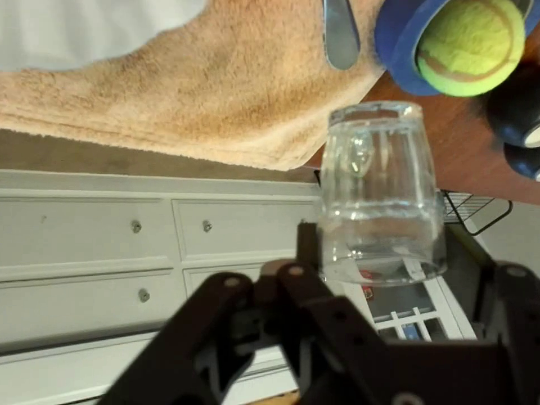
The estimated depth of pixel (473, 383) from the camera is 3.2 in.
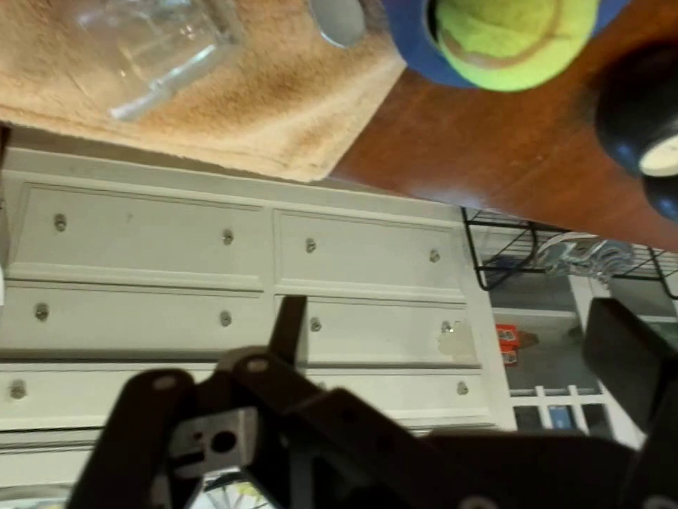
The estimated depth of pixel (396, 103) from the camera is 11.9 in.
